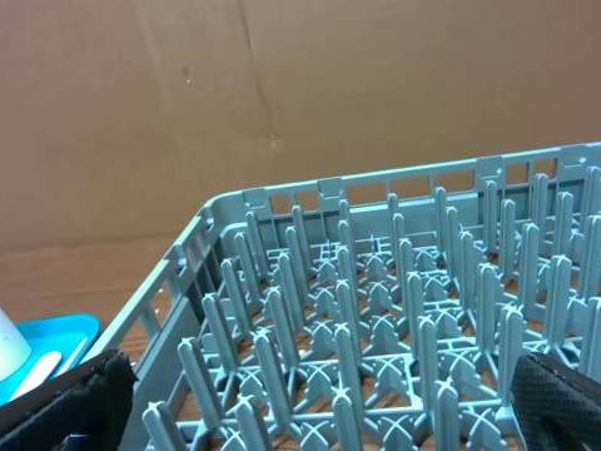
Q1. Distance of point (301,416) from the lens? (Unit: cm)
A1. Estimated at 28.8 centimetres.

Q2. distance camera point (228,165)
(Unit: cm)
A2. Somewhere near 62.8 centimetres.

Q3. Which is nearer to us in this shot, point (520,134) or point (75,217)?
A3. It's point (520,134).

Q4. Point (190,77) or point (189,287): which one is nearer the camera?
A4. Should be point (189,287).

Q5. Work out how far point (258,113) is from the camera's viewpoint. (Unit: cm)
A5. That's 58.6 centimetres.

